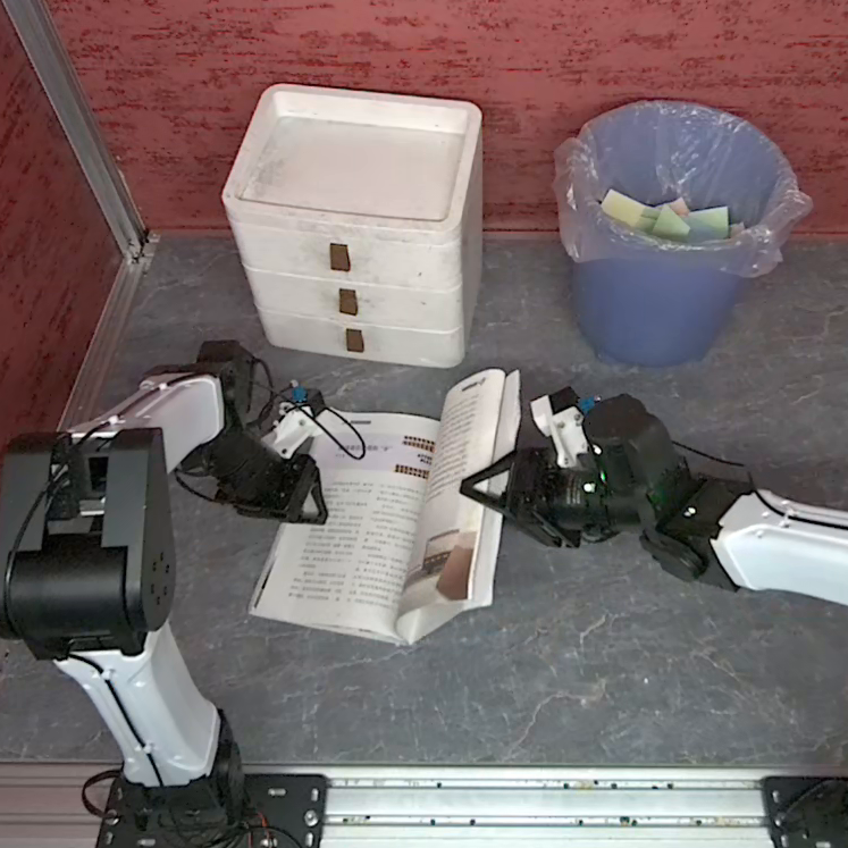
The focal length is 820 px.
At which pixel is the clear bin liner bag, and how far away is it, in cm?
(640, 152), 100.6 cm
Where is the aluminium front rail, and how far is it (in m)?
(379, 824), 0.768 m
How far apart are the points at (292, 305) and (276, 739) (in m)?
0.476
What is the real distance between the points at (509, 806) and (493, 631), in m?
0.161
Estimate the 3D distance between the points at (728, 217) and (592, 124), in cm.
22.5
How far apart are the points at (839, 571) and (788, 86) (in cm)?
71.4
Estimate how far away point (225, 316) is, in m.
1.135
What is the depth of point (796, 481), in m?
0.988
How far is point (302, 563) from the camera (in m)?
0.908
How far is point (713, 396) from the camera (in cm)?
106.9
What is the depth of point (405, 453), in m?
0.973
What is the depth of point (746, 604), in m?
0.886
